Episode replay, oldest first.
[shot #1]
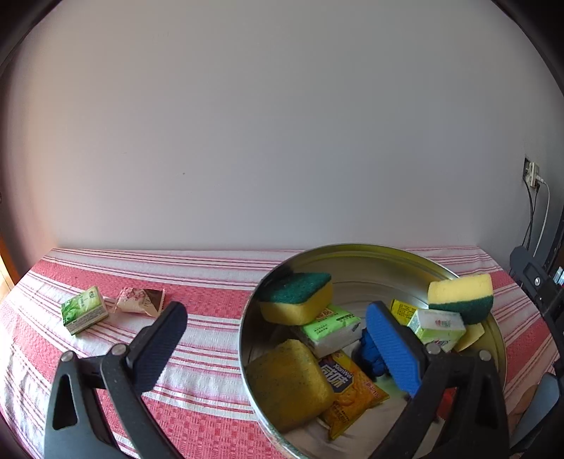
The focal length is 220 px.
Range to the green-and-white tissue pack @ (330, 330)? about 166 millimetres
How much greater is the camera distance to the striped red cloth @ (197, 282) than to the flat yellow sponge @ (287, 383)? about 162 millimetres
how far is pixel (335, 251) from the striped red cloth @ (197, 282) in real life about 194 millimetres
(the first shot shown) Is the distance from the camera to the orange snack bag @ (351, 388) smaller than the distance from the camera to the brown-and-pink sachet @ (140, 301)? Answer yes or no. yes
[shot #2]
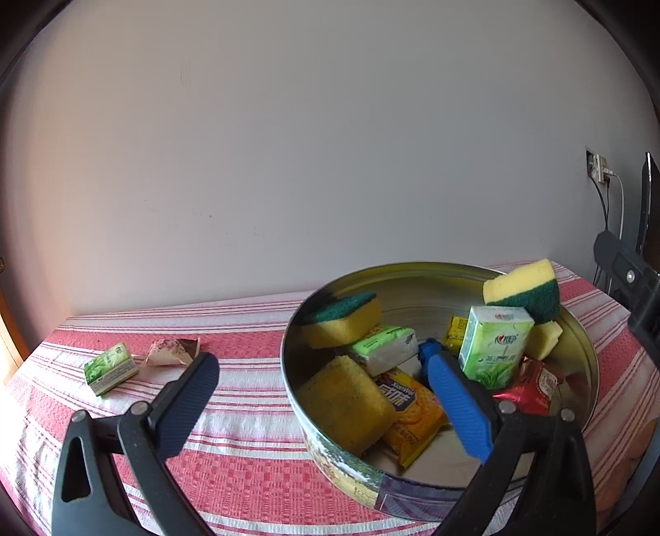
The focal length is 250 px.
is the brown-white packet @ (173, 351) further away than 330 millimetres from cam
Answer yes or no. no
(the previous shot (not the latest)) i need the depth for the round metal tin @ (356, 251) about 260 millimetres
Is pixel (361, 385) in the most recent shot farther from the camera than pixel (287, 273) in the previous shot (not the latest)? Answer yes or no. no
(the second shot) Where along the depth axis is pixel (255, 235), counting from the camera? about 364 millimetres
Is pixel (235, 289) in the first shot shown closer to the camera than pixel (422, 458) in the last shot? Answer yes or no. no
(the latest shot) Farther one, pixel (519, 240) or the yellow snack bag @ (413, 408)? pixel (519, 240)
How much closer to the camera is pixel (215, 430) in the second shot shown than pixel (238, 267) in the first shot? 161 millimetres
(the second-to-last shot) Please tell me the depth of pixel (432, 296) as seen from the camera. about 154 millimetres
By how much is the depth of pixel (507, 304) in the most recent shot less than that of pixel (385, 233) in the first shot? 207 millimetres
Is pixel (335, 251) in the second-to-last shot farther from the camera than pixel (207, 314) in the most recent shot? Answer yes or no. no
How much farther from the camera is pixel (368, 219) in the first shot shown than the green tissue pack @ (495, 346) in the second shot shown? 206 millimetres
